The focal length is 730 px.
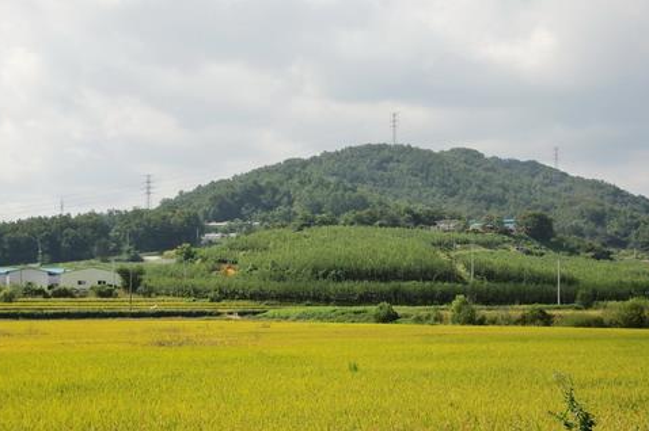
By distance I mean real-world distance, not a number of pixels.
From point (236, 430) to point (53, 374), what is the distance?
992cm

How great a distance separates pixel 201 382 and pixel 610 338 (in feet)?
97.8

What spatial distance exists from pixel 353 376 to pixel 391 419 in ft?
23.4

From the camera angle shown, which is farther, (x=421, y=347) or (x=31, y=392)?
(x=421, y=347)

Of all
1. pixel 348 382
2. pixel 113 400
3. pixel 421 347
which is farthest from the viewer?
pixel 421 347

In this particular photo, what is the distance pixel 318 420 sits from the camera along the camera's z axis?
13.5 m

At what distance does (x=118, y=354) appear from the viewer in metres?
27.6

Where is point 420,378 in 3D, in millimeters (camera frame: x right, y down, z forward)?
(2733, 4673, 20577)

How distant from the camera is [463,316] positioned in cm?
6452

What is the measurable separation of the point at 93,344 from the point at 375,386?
19399 millimetres

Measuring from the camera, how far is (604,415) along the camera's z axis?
49.5 feet

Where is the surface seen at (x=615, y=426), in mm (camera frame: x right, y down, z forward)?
(5694, 4129, 13899)

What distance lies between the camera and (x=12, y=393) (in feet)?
55.9

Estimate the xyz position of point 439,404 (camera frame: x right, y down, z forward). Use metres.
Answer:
(2.52, 4.16, 15.80)

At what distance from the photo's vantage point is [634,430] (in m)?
13.2

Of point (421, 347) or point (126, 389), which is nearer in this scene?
point (126, 389)

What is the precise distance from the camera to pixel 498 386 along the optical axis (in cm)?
1898

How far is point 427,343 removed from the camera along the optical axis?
1410 inches

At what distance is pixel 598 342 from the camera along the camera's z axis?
37570mm

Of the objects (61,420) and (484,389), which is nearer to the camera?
(61,420)

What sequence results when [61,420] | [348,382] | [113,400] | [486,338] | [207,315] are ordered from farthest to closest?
1. [207,315]
2. [486,338]
3. [348,382]
4. [113,400]
5. [61,420]

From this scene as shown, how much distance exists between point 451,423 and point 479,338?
28.0m

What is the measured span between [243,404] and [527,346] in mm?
21593
